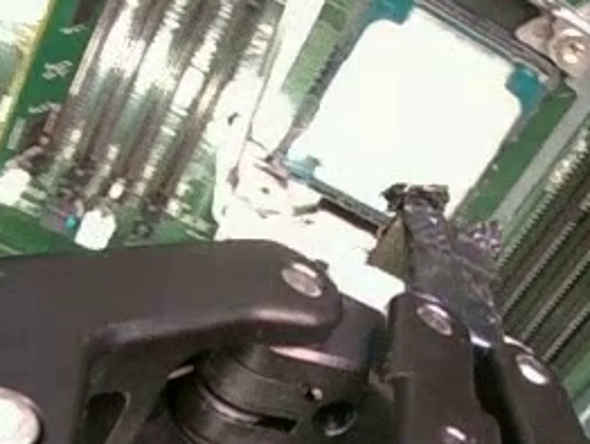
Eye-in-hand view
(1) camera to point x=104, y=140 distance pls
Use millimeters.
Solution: About 234 mm.
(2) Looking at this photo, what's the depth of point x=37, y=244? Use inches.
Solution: 10.0 in from the camera.
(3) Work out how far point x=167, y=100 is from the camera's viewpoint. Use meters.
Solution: About 0.229 m.
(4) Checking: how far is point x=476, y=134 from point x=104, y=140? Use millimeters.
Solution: It's about 93 mm.
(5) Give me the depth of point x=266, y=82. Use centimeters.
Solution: About 22.6 cm.
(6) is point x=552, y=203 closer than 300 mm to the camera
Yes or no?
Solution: yes
